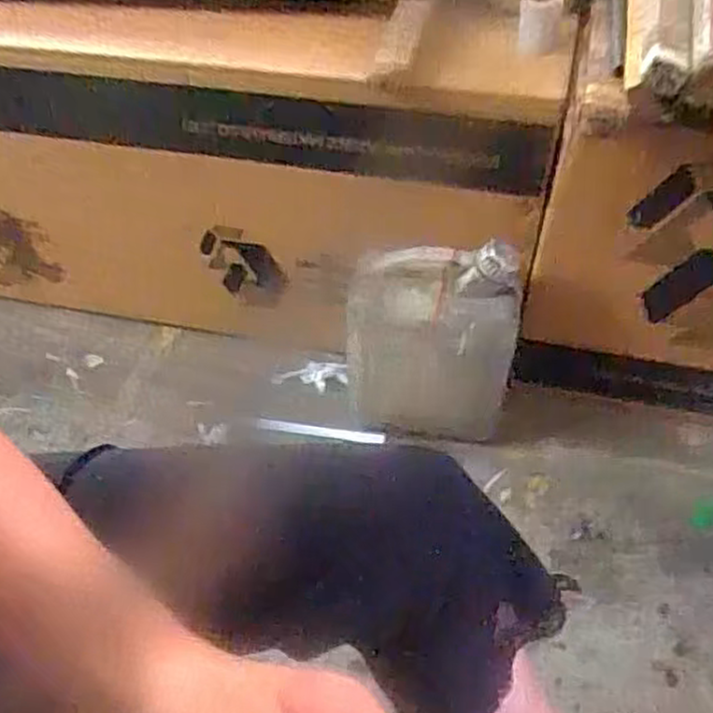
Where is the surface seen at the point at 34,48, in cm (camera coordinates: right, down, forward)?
(-36.7, -34.5, 86.8)

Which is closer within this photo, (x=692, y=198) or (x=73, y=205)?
(x=692, y=198)

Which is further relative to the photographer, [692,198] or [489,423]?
[489,423]

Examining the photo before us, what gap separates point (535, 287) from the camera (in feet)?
3.057

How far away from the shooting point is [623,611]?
82.8 cm

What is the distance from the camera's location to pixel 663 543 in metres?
0.890

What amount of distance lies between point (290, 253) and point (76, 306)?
0.390 m

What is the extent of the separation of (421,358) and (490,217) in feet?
0.595

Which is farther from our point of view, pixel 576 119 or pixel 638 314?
pixel 638 314

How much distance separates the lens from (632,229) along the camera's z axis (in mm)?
830

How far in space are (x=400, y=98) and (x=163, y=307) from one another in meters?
0.511

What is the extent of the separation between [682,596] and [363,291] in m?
0.520

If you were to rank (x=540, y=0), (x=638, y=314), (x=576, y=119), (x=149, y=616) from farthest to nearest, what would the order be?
1. (x=638, y=314)
2. (x=540, y=0)
3. (x=576, y=119)
4. (x=149, y=616)

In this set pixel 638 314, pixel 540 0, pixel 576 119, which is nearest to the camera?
pixel 576 119

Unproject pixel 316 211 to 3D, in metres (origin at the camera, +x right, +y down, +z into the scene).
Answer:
(-0.051, -0.177, 0.944)

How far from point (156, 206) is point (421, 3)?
415 millimetres

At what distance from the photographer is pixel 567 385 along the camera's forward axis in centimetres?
102.7

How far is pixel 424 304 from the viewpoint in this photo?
855 millimetres

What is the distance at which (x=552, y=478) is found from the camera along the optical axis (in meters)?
0.954

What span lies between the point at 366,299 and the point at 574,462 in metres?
0.364

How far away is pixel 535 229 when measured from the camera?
2.841ft

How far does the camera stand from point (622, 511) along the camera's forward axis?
91.8cm

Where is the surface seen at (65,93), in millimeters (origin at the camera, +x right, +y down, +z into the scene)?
(-349, -309, 909)
